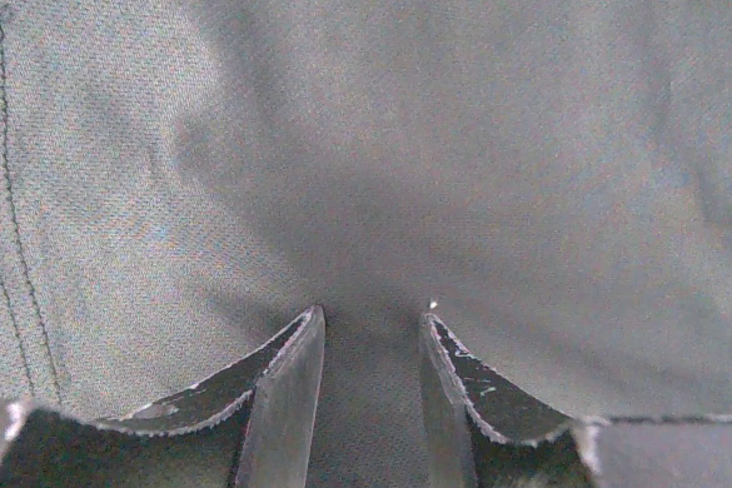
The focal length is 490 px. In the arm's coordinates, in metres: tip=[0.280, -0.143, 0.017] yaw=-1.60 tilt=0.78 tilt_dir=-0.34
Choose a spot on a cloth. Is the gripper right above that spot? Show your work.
Cloth: pixel (536, 148)
Spot straight below the gripper: (363, 316)
Error right in the picture ≈ 0.057 m
Error up in the picture ≈ 0.054 m
Picture right, in the arm's axes = (cos(yaw), sin(yaw)) = (cos(-1.60), sin(-1.60)) = (-0.029, -1.000)
Picture up, in the arm's axes = (-sin(yaw), cos(yaw)) = (1.000, -0.029)
Move = error right * picture right + error up * picture up = 0.057 * (-0.029, -1.000) + 0.054 * (1.000, -0.029) = (0.052, -0.059) m
Target = tip + move = (0.280, -0.143) + (0.052, -0.059) = (0.332, -0.202) m
Distance to move = sqrt(0.052^2 + (-0.059)^2) = 0.079 m
Lined up (within 0.02 m)? 0.079 >= 0.02, so no
